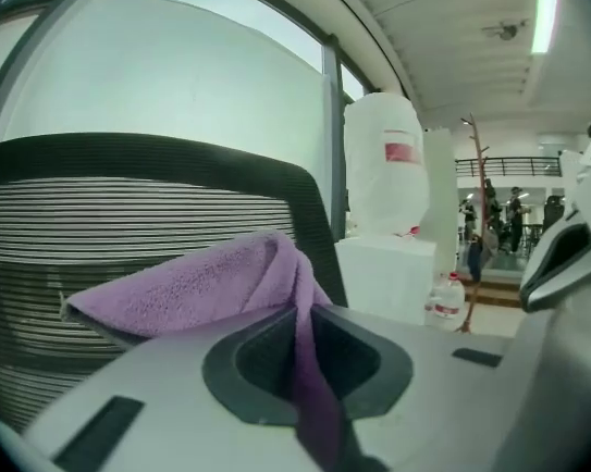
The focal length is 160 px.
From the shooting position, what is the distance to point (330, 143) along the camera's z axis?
0.981 metres

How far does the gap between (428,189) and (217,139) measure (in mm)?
816

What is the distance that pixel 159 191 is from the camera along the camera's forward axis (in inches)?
4.08

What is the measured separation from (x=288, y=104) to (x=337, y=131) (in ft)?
1.211

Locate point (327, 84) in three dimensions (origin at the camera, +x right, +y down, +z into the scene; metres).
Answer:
(0.234, -1.138, 0.924)

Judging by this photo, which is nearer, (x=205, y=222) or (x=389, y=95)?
(x=205, y=222)

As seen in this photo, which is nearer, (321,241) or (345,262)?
(321,241)

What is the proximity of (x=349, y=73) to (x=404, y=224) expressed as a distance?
1.885 metres

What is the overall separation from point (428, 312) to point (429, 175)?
4.999 ft

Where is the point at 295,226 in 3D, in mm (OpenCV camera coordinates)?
(0, -9, 152)

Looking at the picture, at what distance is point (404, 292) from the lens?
1.203 ft

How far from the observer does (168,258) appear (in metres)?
0.101

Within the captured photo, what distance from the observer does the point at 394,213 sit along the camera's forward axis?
1.455 feet

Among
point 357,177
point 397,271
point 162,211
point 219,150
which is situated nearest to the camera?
point 162,211

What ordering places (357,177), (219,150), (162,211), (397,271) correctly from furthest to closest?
(357,177)
(397,271)
(219,150)
(162,211)

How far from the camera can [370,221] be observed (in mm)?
481

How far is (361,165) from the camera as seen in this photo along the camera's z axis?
463 mm

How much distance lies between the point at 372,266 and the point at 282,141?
29.18 inches

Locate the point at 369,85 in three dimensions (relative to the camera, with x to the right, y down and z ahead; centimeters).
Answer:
(89.8, -181.5, 140.4)

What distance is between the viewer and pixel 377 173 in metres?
0.425

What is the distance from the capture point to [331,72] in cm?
90.3

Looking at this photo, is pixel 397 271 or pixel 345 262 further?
pixel 345 262

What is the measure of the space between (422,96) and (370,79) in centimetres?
121.4
